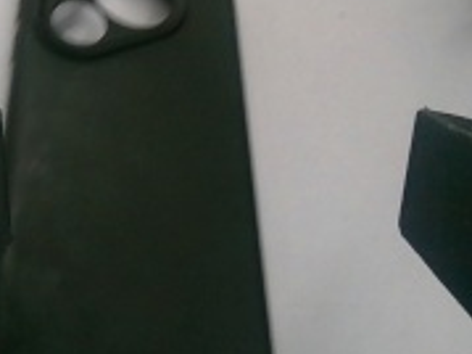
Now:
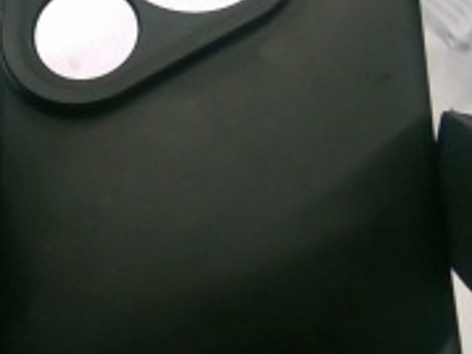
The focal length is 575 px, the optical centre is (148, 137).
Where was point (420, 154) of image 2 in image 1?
moved
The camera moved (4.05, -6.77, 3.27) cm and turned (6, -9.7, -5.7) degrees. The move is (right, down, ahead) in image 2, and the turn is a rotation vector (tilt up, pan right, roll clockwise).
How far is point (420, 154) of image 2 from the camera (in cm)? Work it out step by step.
Match in image 1: it moved, so can't triangulate
Depth by eye ≈ 9.1 cm
